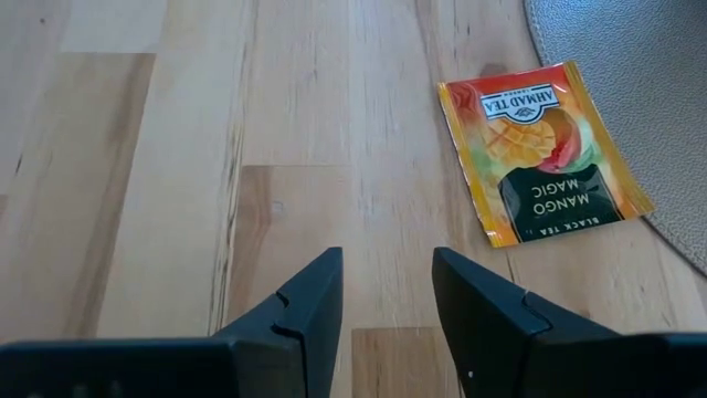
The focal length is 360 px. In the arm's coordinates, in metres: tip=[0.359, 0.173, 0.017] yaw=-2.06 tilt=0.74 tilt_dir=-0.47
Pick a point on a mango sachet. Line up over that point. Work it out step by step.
Mango sachet: pixel (554, 186)
Where the gripper would land: (390, 274)
Gap right in the image: about 0.067 m
Gap up in the image: about 0.036 m
Image right, in the arm's axes = (cos(yaw), sin(yaw)) = (cos(-2.06), sin(-2.06)) = (-0.470, -0.883)
Image up, in the arm's axes = (-sin(yaw), cos(yaw)) = (0.883, -0.470)
Move = gap right * image right + gap up * image up = 0.067 * (-0.470, -0.883) + 0.036 * (0.883, -0.470) = (0.000, -0.076) m
New position = tip + move = (0.359, 0.173) + (0.000, -0.076) = (0.359, 0.097) m
Distance to move = sqrt(0.000^2 + (-0.076)^2) = 0.076 m
Lined up to begin with (within 0.02 m)? 0.076 >= 0.02, so no
